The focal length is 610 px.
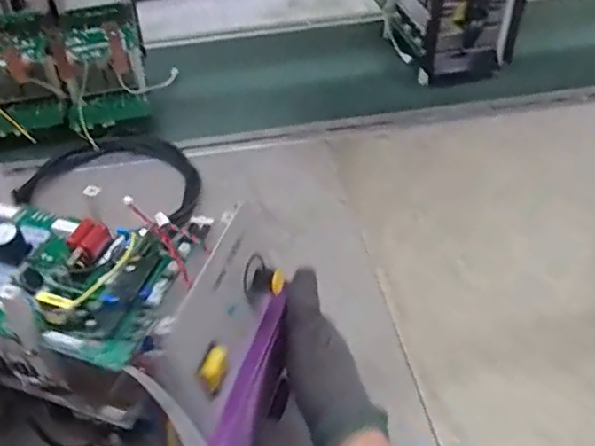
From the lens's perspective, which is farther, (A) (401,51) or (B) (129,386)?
(A) (401,51)

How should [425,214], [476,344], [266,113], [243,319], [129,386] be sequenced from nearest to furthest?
[243,319]
[129,386]
[476,344]
[425,214]
[266,113]

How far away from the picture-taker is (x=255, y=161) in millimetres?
829

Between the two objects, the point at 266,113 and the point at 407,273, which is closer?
the point at 407,273

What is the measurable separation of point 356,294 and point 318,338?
189 mm

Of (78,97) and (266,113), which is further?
(266,113)

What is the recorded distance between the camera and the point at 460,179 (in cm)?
77.4

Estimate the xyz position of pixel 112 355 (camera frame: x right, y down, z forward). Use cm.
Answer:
(-12.4, 8.8, 39.7)

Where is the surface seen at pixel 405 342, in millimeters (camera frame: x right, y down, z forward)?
(104, 118, 621)

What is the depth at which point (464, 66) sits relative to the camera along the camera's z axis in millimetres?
952

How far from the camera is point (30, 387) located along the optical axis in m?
0.465

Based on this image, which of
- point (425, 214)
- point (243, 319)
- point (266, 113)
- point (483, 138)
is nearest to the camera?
point (243, 319)

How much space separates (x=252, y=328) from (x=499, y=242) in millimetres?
379

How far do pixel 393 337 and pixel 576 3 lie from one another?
74.5cm

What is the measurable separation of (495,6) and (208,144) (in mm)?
449

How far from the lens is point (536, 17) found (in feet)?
3.348

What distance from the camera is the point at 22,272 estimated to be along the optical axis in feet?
1.373

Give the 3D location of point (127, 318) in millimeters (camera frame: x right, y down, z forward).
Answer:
(-117, 66, 408)

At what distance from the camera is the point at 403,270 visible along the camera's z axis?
68.8cm

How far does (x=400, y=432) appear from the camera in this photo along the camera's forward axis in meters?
0.536

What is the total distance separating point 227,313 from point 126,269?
75 millimetres

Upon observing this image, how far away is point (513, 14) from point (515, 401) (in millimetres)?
570

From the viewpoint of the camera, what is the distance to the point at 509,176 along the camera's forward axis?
0.773 metres
